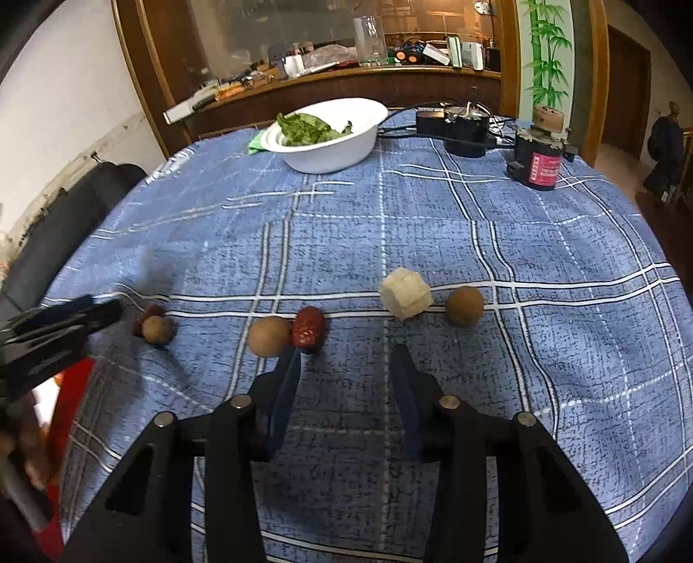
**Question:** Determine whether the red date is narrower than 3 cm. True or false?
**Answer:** true

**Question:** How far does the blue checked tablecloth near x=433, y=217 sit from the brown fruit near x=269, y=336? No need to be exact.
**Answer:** 14 cm

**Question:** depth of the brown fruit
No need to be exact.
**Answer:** 13 cm

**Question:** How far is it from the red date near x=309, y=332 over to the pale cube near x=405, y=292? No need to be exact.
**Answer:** 5 cm

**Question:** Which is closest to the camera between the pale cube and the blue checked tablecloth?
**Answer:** the pale cube

